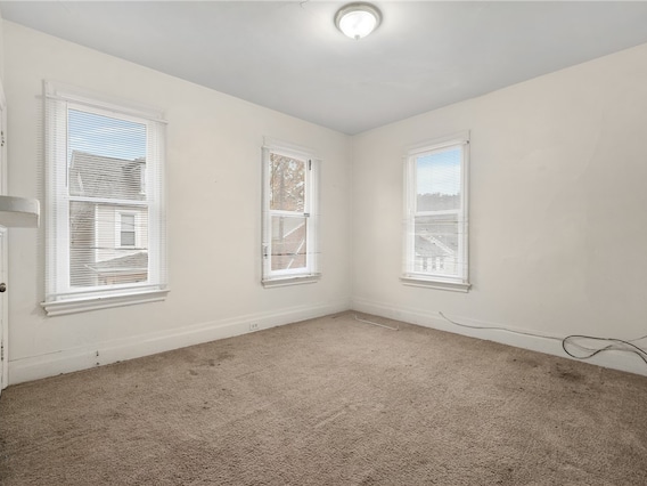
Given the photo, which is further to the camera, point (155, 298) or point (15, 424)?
point (155, 298)

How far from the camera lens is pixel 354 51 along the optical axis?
9.05 feet

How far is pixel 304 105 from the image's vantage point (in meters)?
3.87

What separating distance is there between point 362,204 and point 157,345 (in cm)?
313

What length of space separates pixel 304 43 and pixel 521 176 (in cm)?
242

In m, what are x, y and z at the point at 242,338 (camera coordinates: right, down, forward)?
(-0.88, 1.03, 3.56)

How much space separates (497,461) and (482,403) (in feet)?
1.98

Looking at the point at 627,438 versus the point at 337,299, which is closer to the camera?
the point at 627,438

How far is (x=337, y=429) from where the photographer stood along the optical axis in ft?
6.21

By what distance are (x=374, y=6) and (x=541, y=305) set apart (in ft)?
9.73

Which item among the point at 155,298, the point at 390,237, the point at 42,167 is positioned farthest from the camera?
the point at 390,237

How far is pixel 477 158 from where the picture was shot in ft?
11.8

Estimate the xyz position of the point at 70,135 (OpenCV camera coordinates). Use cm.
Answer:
(-205, -87, 269)

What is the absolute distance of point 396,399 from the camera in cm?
224

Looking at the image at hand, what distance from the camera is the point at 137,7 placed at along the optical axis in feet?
7.48

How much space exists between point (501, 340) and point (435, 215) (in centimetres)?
155

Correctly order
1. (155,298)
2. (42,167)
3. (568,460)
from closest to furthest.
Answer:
(568,460)
(42,167)
(155,298)

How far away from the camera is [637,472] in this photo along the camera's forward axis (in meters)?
1.55

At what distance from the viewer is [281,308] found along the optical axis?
413cm

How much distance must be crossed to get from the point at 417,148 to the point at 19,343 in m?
4.29

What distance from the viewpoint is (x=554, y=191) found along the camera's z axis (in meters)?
3.08

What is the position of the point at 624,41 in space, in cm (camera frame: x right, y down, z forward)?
(238, -159, 258)

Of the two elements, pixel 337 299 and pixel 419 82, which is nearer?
pixel 419 82
